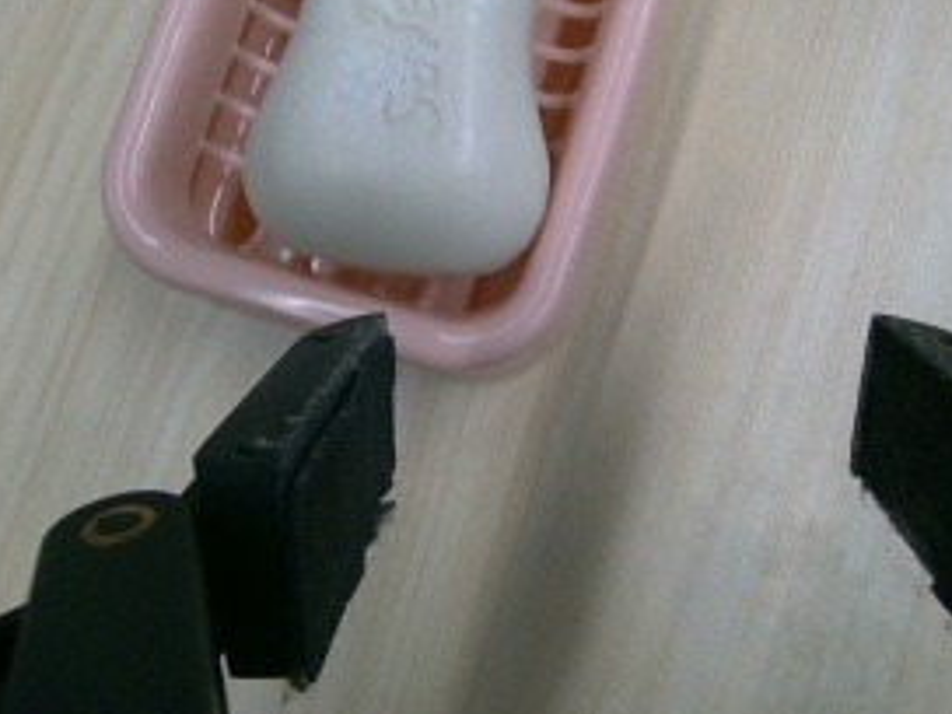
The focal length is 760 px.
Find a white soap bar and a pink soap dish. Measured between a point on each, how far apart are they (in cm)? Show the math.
White soap bar: at (397, 162), depth ≈ 11.9 cm
Pink soap dish: at (470, 323), depth ≈ 12.9 cm
Difference across the image ≈ 2.7 cm
Depth difference = 12.9 − 11.9 = 1.0 cm
Straight-line distance = √(difference across the image² + depth difference²) = √(2.7² + 1.0²) = 2.9 cm
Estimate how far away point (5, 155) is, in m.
0.163
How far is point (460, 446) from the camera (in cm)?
15.9
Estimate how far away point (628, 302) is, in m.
0.162
